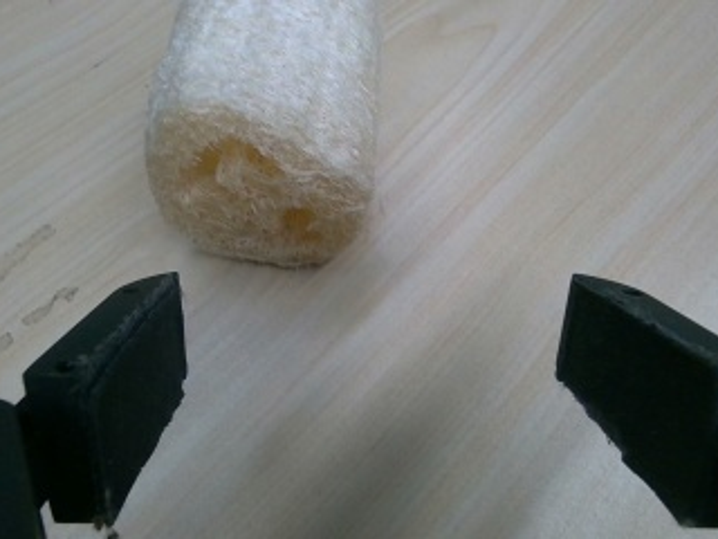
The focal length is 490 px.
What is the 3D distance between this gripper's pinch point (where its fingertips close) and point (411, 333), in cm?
3.8

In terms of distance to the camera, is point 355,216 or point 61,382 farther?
point 355,216

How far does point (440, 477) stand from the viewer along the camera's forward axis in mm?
131

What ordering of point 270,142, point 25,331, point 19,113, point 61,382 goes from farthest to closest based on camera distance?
point 19,113 > point 25,331 > point 270,142 > point 61,382

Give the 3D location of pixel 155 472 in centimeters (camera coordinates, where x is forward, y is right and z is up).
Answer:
(12.9, -5.6, -5.6)

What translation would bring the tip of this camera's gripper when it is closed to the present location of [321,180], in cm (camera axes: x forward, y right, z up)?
(0.2, -1.2, 2.9)

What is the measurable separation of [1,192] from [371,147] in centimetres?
14.1

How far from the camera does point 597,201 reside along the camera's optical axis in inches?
6.60

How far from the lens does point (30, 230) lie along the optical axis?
16.2cm

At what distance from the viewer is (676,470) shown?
0.239 ft

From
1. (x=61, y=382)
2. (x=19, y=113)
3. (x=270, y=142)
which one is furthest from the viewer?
(x=19, y=113)

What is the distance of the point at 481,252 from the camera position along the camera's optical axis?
159 mm

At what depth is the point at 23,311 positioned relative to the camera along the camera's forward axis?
5.86 inches

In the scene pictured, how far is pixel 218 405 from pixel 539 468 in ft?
0.293

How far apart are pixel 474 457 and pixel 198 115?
0.111 metres

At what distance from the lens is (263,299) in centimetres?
15.1

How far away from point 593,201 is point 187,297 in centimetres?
13.7

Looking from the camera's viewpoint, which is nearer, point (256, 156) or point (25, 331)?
point (256, 156)

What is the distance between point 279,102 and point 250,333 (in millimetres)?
70

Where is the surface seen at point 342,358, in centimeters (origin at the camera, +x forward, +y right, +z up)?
(14.4, -0.5, -2.6)

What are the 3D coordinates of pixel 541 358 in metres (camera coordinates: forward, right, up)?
(0.145, 0.053, -0.026)

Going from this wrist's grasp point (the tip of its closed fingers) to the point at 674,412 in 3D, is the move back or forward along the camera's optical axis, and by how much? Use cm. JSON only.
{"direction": "back", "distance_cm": 4.1}

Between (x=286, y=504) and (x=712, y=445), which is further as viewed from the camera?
(x=286, y=504)

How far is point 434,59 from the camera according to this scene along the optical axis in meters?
0.196

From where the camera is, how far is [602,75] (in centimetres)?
19.2

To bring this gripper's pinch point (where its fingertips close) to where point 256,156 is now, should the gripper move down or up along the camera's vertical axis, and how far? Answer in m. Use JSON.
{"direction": "up", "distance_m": 0.033}

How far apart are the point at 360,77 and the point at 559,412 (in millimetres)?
106
